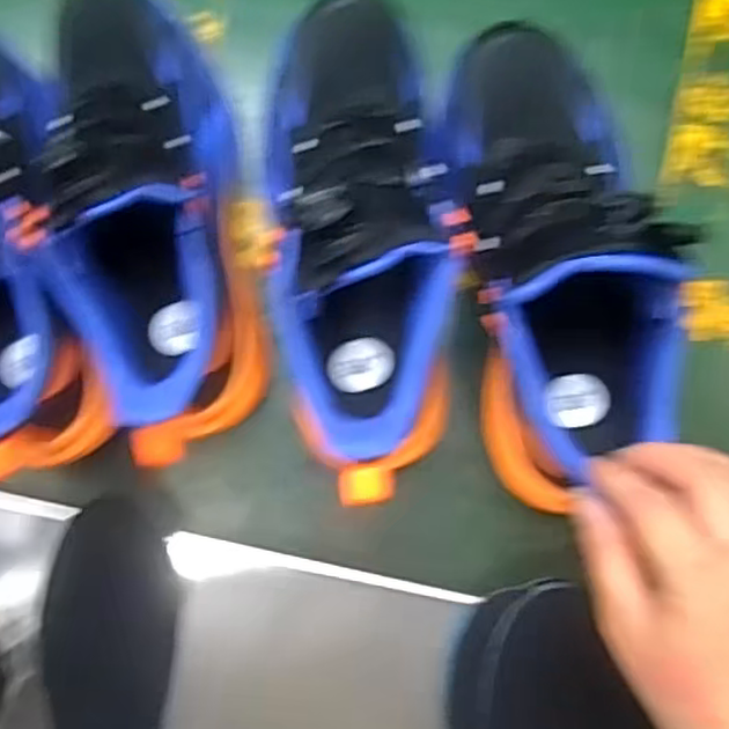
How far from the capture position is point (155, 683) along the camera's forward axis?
1.407 feet

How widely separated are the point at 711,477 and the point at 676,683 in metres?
0.078

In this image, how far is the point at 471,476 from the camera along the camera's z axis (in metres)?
0.462

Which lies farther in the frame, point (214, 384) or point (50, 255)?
point (214, 384)

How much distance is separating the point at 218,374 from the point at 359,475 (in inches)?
4.47

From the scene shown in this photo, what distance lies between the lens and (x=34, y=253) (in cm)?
36.1

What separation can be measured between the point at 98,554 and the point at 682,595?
0.986ft

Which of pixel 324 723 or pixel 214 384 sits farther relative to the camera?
pixel 324 723

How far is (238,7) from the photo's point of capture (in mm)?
480

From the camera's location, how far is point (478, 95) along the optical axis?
0.420m

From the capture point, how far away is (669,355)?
365mm

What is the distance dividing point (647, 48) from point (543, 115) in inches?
3.84

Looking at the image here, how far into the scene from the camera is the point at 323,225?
1.099 ft

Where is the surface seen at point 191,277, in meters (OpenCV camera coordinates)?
(-0.082, -0.040, 0.372)

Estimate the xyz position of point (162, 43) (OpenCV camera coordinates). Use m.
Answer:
(-0.108, -0.169, 0.426)

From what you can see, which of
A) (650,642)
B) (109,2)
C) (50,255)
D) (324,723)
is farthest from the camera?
(324,723)

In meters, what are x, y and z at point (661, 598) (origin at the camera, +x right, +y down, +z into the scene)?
(0.109, 0.088, 0.306)

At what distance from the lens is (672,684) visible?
30.2cm

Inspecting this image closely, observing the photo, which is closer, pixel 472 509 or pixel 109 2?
pixel 109 2

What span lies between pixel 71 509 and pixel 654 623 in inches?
12.00

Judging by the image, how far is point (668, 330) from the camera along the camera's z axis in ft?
1.182

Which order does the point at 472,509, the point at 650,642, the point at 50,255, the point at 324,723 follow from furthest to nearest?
1. the point at 324,723
2. the point at 472,509
3. the point at 50,255
4. the point at 650,642

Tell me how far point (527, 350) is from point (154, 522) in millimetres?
226
